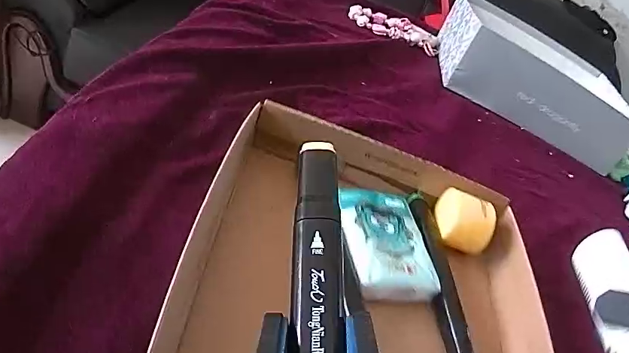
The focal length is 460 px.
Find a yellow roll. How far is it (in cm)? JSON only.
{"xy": [465, 219], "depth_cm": 29.1}
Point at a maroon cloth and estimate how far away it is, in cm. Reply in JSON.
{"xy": [7, 306], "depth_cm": 16.4}
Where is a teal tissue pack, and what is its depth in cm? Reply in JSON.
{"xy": [388, 253], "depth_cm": 25.6}
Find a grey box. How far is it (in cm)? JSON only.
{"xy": [542, 88], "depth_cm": 49.8}
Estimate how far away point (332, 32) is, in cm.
52.0
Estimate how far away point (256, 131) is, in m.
0.299
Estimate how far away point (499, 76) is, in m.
0.503
